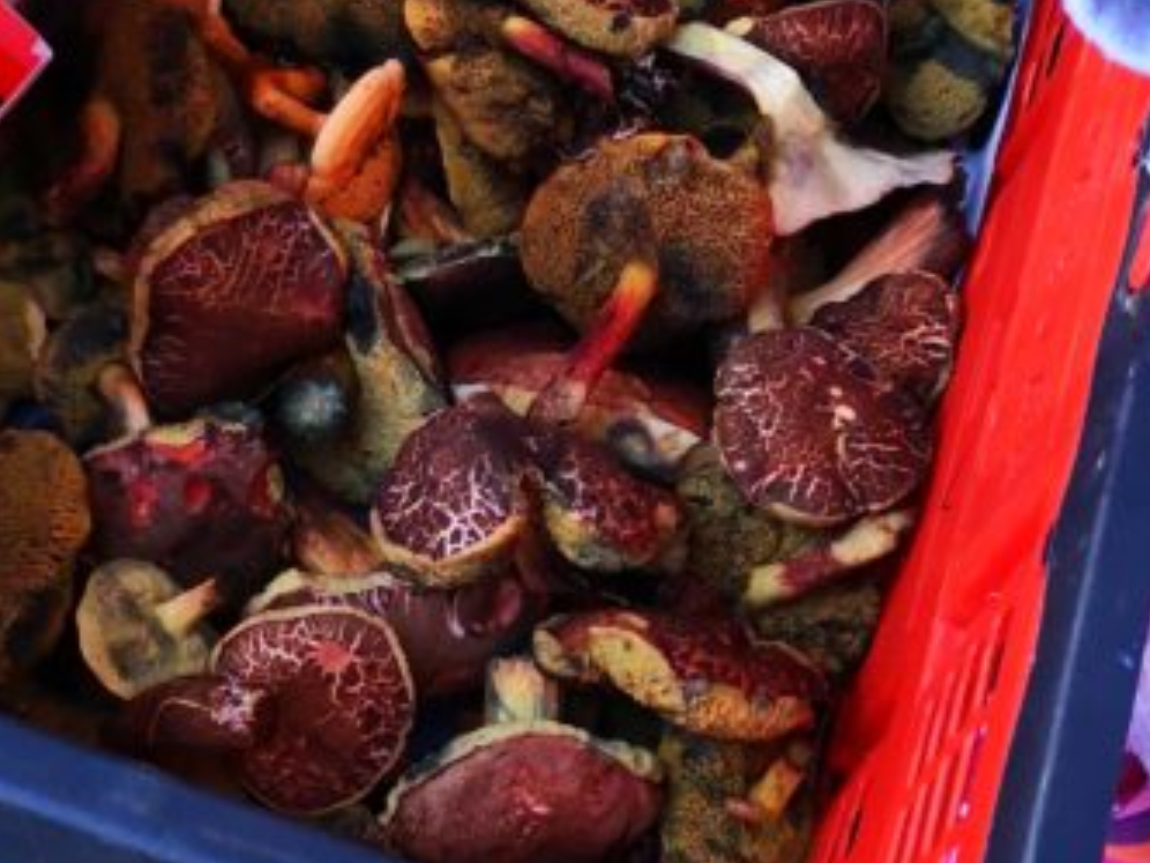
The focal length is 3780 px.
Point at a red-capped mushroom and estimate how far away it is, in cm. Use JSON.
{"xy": [292, 708], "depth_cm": 81.2}
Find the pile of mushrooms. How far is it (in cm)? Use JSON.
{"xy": [458, 303], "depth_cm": 90.9}
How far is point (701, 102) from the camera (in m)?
0.911
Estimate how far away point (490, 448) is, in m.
0.829
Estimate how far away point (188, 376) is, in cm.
85.3
